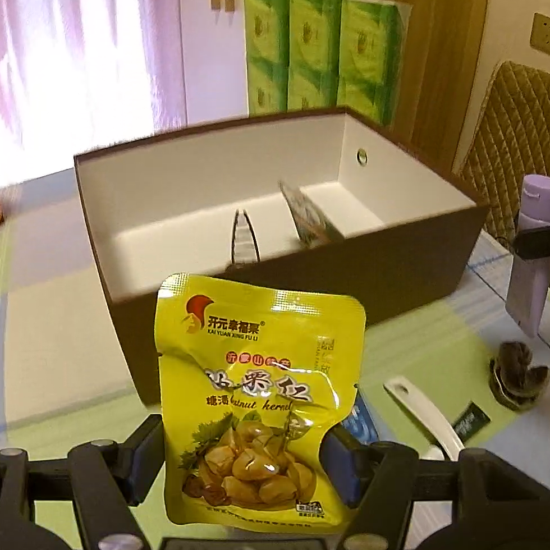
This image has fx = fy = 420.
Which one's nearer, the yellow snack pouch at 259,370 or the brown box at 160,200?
the yellow snack pouch
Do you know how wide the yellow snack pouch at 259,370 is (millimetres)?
69 mm
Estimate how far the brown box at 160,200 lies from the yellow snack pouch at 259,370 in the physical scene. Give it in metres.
0.370 m
